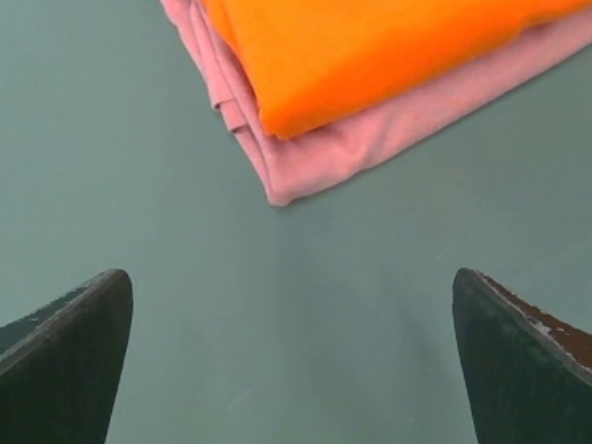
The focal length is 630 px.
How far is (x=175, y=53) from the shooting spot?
29.9 cm

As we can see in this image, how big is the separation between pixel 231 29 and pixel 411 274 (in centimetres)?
11.4

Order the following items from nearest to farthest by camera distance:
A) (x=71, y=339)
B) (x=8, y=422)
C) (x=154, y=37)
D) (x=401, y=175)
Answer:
(x=8, y=422), (x=71, y=339), (x=401, y=175), (x=154, y=37)

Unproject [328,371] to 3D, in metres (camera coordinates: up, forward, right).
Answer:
(-0.056, 0.241, 0.012)

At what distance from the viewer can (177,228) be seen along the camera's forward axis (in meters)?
0.273

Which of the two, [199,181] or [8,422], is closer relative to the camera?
[8,422]

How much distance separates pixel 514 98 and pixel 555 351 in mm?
175

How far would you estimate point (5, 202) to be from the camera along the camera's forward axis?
0.301 metres

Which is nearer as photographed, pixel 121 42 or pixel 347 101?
pixel 347 101

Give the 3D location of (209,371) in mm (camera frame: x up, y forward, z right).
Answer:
(-59, 253, -34)

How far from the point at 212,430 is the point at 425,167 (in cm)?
13.3

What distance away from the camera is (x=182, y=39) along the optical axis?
0.988 feet

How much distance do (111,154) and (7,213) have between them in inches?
2.30

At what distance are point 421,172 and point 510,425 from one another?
15.2 cm

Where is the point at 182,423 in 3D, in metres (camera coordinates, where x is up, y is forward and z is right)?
(-0.079, 0.250, -0.045)

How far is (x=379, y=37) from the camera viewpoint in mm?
204

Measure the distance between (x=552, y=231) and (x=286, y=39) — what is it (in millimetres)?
121

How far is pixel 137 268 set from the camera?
27.3cm

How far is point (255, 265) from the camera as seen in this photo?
260mm

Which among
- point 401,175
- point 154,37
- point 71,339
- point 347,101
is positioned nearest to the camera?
point 71,339

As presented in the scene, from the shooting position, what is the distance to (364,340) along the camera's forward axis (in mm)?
240

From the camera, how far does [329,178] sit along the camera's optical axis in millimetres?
248

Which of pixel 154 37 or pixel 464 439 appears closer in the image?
pixel 464 439
